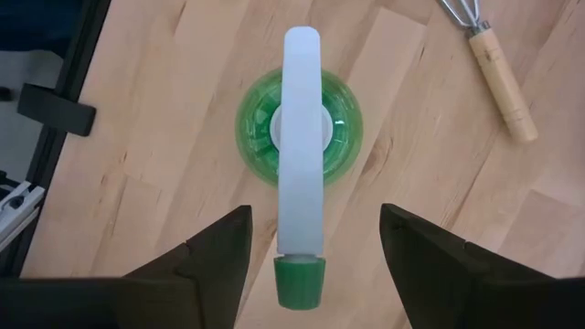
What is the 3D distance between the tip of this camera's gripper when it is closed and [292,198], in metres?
0.026

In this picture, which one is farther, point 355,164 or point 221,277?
point 355,164

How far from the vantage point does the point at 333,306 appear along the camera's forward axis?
263mm

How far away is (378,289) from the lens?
261 mm

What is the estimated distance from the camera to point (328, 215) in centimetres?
25.4

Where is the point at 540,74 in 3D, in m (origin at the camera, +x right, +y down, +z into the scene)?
(0.205, -0.075, 0.240)

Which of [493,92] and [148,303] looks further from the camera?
[493,92]

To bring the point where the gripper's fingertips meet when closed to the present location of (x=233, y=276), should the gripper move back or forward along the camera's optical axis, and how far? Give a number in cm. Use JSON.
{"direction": "back", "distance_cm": 2.9}

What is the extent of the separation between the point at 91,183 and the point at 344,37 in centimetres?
24.6

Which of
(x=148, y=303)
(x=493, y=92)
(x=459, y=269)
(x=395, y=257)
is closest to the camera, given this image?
(x=148, y=303)

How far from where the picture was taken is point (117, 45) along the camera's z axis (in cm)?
24.1

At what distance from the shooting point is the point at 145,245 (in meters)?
0.258

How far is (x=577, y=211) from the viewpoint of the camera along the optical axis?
9.93 inches

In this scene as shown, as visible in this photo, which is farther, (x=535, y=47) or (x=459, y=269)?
(x=535, y=47)

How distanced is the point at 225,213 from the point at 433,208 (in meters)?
0.179

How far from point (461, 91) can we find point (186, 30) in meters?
0.231

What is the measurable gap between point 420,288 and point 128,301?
0.237ft

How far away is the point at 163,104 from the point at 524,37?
0.983ft

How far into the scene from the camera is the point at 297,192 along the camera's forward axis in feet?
0.285

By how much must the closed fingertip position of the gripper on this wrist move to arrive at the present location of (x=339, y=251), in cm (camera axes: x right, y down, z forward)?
(3.3, 5.6, 14.9)

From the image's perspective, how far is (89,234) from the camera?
0.844 ft

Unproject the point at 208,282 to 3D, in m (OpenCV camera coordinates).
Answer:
(-0.017, 0.025, 0.062)

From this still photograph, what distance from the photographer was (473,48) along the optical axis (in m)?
0.232

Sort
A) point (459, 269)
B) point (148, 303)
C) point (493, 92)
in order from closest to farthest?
point (148, 303)
point (459, 269)
point (493, 92)

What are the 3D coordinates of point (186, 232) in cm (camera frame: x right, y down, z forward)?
(-9.0, 5.8, 25.7)

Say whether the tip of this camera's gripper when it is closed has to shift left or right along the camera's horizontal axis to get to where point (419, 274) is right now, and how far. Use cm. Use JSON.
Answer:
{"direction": "right", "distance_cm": 2.5}

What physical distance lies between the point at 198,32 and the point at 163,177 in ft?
0.407
